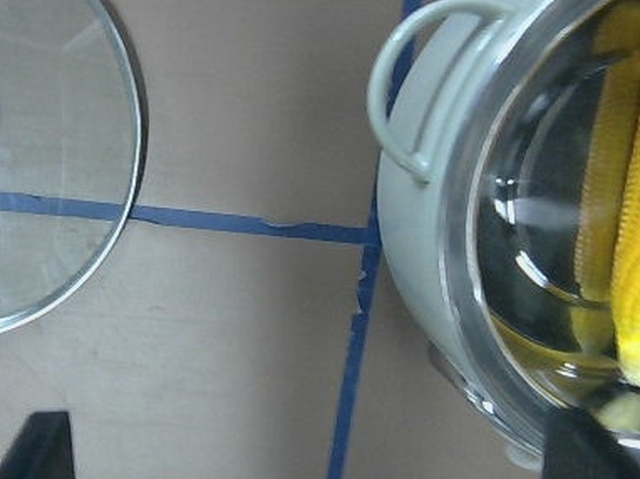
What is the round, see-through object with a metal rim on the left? A glass lid
The spot at pixel <441, 87> or the point at pixel <552, 191>: which one is farther away from the camera? the point at pixel <552, 191>
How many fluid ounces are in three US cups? Three US cups hold 24 US fluid ounces.
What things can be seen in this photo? There is a pale pot holding something yellow, a round clear lid, strips of tape on a plain surface, and dark gripper tips.
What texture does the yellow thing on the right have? Bumpy, like rows of kernels
